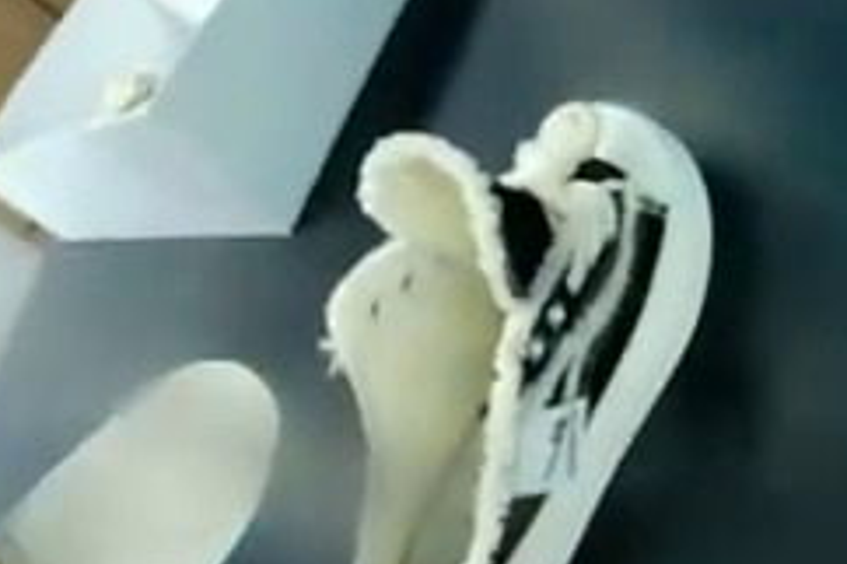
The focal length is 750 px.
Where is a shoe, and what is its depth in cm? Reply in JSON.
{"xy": [512, 338], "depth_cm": 23.9}
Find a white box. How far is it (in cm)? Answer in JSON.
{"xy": [239, 22], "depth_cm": 45.1}
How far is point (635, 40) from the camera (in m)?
0.414
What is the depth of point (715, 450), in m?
0.284
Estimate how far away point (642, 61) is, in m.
0.403
